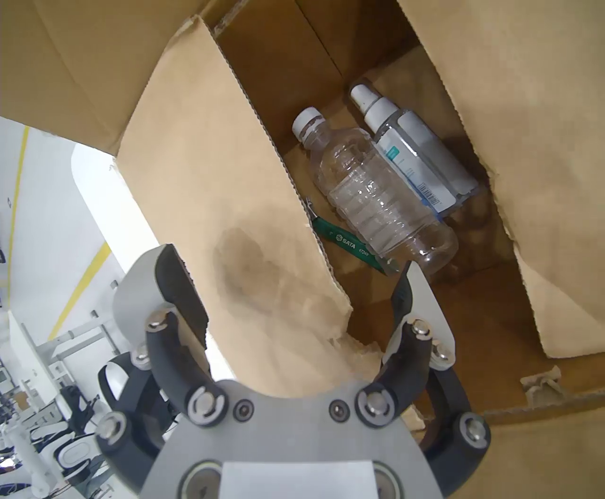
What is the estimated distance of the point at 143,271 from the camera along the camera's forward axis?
0.286ft

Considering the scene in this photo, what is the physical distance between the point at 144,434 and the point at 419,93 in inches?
11.37

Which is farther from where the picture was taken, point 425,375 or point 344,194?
point 344,194

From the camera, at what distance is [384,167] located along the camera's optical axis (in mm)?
184

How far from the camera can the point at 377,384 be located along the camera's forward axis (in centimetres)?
6.1

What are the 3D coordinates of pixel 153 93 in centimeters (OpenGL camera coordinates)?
(-9.0, 10.1, -13.7)

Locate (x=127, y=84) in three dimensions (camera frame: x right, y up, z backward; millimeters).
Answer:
(-103, 103, -130)

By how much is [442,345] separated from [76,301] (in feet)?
10.161

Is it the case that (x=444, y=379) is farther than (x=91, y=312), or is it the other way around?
(x=91, y=312)

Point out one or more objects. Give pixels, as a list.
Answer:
- clear plastic bottle (377, 198)
- clear spray bottle (415, 154)

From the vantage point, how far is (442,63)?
0.101 metres

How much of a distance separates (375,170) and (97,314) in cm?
272.2

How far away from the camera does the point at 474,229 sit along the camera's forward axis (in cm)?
20.8

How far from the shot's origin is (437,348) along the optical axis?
8.3 centimetres

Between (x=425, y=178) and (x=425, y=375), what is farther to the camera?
(x=425, y=178)

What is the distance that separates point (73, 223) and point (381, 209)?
249.2 centimetres

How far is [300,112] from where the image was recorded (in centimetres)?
21.6

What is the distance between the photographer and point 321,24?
14.3 centimetres
